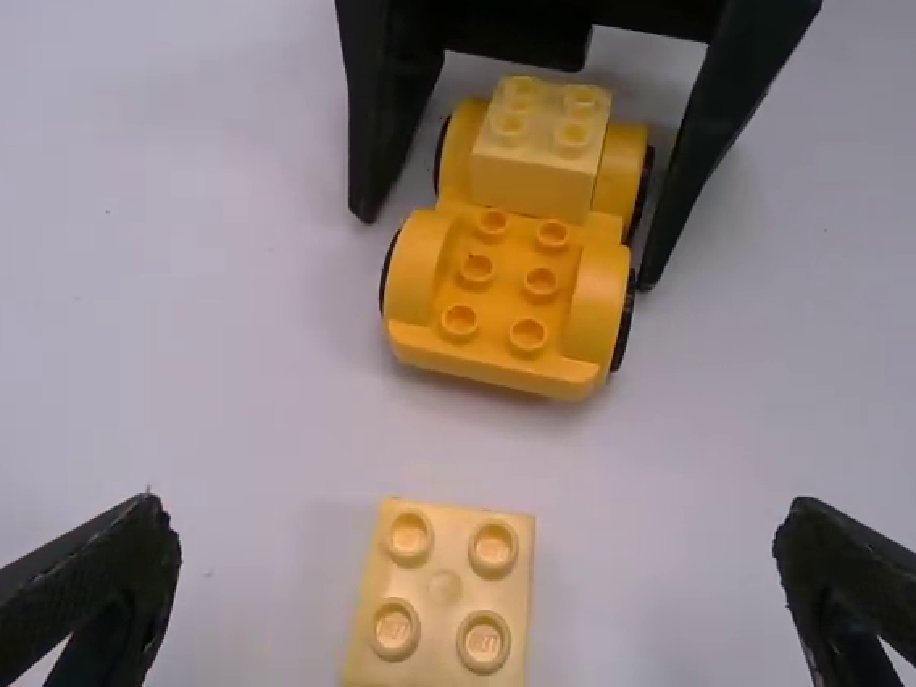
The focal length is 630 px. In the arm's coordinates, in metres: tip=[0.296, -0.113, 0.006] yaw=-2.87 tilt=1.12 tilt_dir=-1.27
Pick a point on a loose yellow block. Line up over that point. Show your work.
Loose yellow block: pixel (442, 599)
Where the gripper would land: (481, 582)
Offset right in the picture ≈ -0.007 m
Offset up in the picture ≈ -0.002 m
Picture right, in the arm's axes = (cos(yaw), sin(yaw)) = (cos(-2.87), sin(-2.87)) = (-0.963, -0.268)
Picture up, in the arm's axes = (-sin(yaw), cos(yaw)) = (0.268, -0.963)
Move = offset right * picture right + offset up * picture up = -0.007 * (-0.963, -0.268) + (-0.002) * (0.268, -0.963) = (0.006, 0.004) m
New position = tip + move = (0.296, -0.113) + (0.006, 0.004) = (0.302, -0.109) m
Length of the move = sqrt(0.006^2 + 0.004^2) = 0.007 m
Lined up already (within 0.02 m)? 0.007 < 0.02, so yes
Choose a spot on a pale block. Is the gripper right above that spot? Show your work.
Pale block: pixel (539, 155)
Where the gripper would land: (481, 582)
Offset right in the picture ≈ 0.018 m
Offset up in the picture ≈ 0.097 m
Picture right, in the arm's axes = (cos(yaw), sin(yaw)) = (cos(-2.87), sin(-2.87)) = (-0.963, -0.268)
Picture up, in the arm's axes = (-sin(yaw), cos(yaw)) = (0.268, -0.963)
Move = offset right * picture right + offset up * picture up = 0.018 * (-0.963, -0.268) + 0.097 * (0.268, -0.963) = (0.009, -0.098) m
New position = tip + move = (0.296, -0.113) + (0.009, -0.098) = (0.305, -0.211) m
Length of the move = sqrt(0.009^2 + (-0.098)^2) = 0.098 m
Lined up (within 0.02 m)? 0.098 >= 0.02, so no
